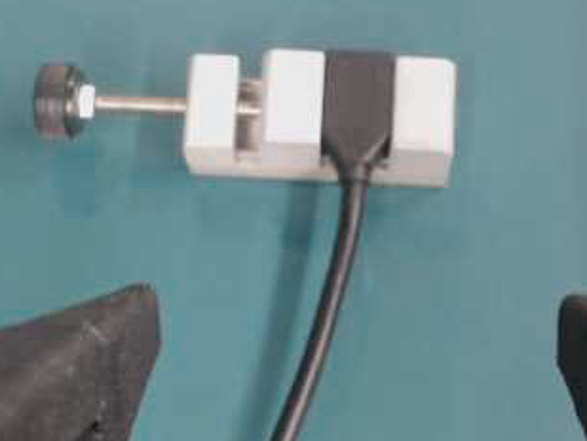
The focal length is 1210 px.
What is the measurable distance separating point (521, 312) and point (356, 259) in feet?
0.134

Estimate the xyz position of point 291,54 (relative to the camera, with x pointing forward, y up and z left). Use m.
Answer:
(0.275, 0.038, 0.000)

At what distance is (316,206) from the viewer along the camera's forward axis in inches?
11.46

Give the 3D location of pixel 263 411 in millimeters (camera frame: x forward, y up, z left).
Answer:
(276, -44, 7)

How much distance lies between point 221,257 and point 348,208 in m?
0.034

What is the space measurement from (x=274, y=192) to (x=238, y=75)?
1.17 inches

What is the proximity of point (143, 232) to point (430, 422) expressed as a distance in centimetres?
8.1

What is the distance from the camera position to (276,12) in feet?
1.010

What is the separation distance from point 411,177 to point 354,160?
21 millimetres

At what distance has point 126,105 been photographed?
0.959 ft

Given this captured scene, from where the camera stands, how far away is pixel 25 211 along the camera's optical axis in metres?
0.291

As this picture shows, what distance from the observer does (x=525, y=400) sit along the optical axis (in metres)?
0.276

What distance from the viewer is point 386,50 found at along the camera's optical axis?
304 mm

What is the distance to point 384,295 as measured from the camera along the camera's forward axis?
284 millimetres

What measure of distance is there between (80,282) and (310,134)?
2.57 inches

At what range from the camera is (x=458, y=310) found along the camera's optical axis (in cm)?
28.2

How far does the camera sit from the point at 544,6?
307 millimetres

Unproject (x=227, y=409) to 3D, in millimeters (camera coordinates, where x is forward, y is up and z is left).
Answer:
(276, -43, 15)
